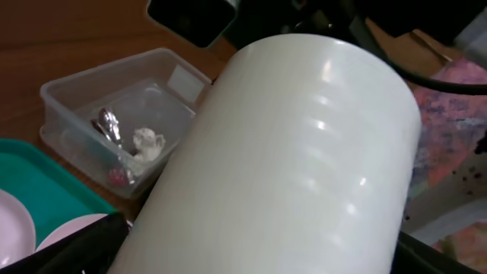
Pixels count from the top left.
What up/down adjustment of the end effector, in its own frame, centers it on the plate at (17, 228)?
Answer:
down: 15.1 centimeters
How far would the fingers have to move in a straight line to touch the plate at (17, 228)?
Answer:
33.7 centimeters
